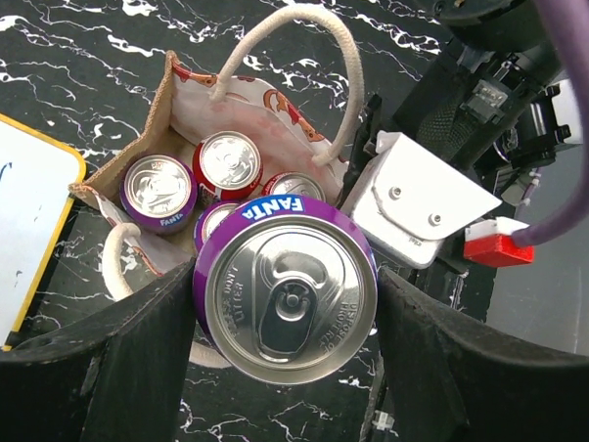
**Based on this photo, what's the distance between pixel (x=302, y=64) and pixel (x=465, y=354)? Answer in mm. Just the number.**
492

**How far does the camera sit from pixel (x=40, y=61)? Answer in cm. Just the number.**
41.8

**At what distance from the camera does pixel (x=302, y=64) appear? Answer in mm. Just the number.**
503

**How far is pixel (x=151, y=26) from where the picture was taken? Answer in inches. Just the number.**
18.0

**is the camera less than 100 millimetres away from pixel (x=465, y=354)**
Yep

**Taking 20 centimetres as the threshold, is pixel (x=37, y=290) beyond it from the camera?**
Yep

